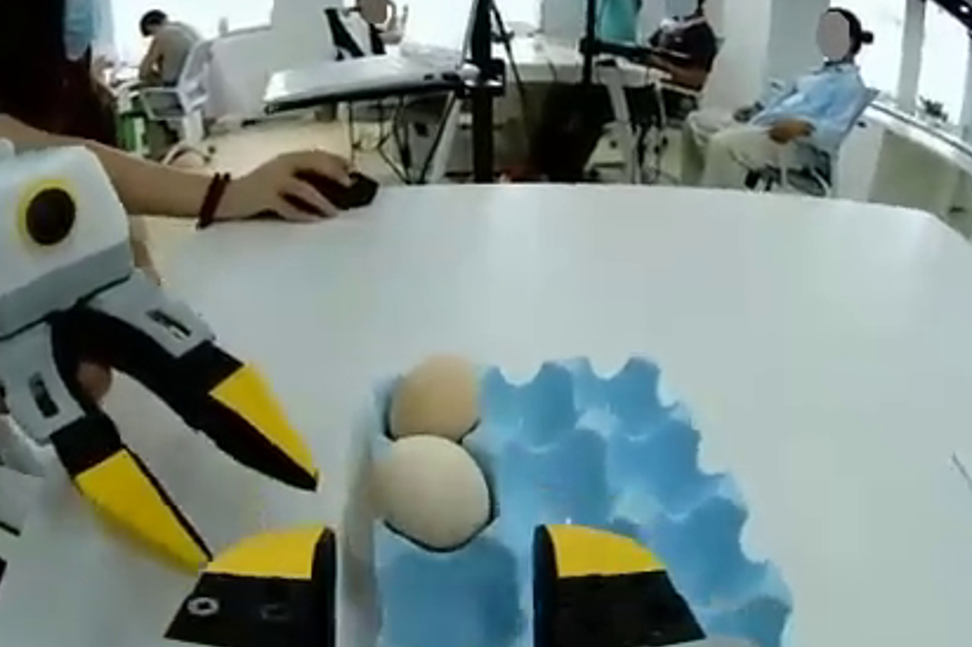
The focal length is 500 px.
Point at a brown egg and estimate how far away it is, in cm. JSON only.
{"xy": [432, 402], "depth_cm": 20.9}
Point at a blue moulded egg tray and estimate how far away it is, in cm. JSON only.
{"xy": [574, 445], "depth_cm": 20.1}
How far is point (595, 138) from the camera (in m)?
2.036
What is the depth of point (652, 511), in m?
0.162
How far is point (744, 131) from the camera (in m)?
1.543
